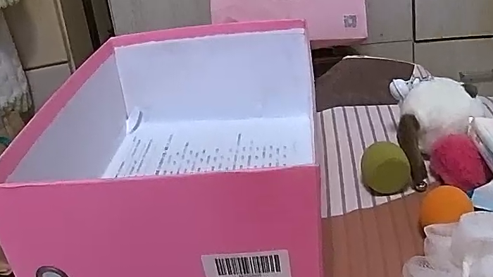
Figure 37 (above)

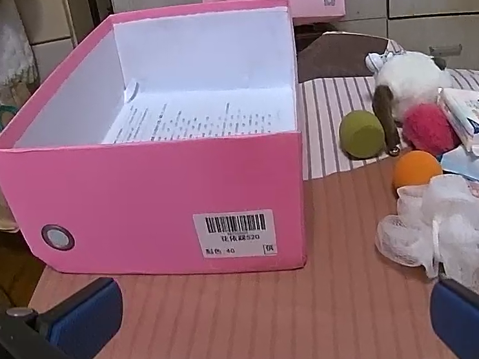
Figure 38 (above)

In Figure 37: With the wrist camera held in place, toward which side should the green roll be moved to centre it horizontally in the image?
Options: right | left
left
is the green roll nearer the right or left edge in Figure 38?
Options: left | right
right
